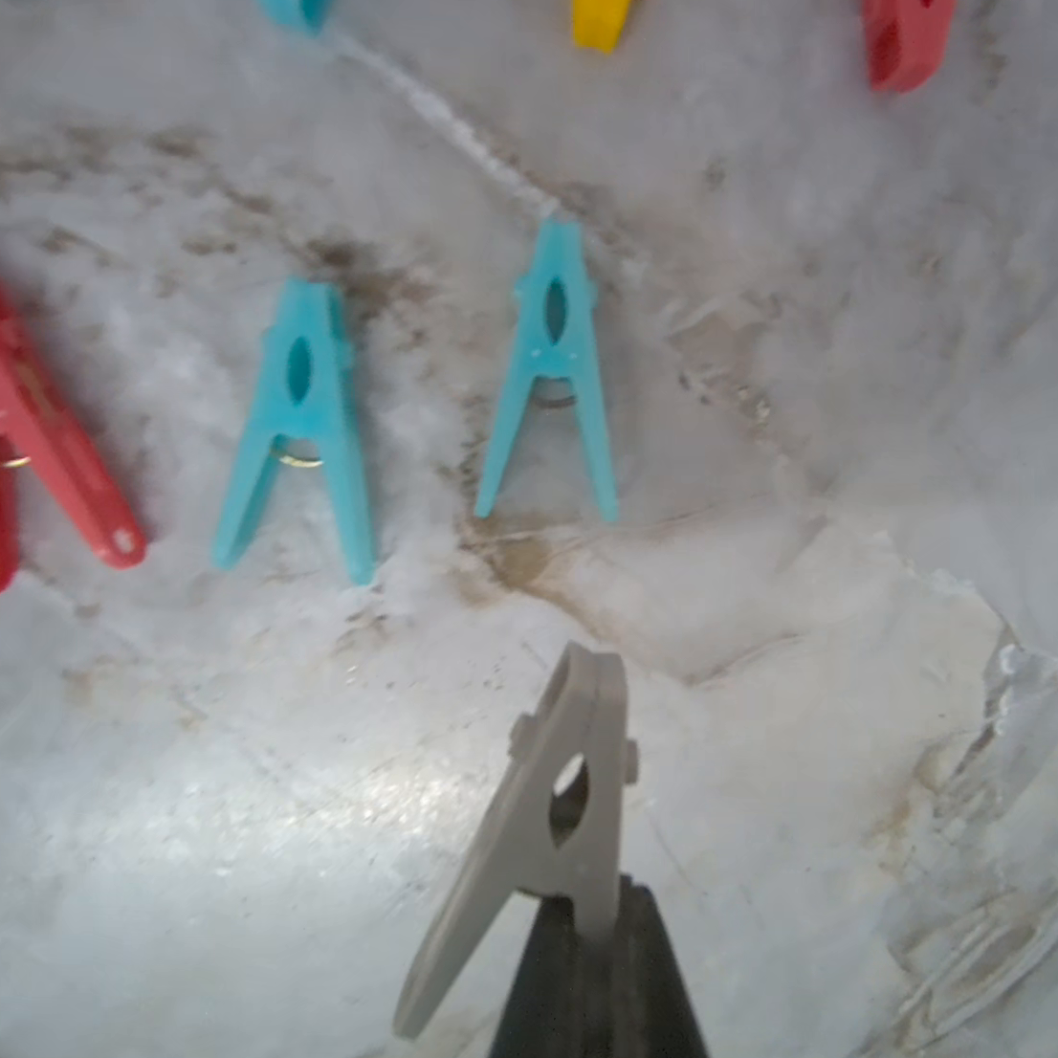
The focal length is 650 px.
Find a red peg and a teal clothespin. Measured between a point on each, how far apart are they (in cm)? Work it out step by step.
Red peg: pixel (903, 63), depth ~ 12.4 cm
Teal clothespin: pixel (552, 346), depth ~ 12.6 cm
Gap across the image ~ 8.5 cm
Depth gap = 12.6 - 12.4 = 0.2 cm
Straight-line distance = sqrt(gap across the image**2 + depth gap**2) = sqrt(8.5**2 + 0.2**2) = 8.5 cm
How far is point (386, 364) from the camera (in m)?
0.13
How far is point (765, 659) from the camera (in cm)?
16.2
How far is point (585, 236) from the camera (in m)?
0.13
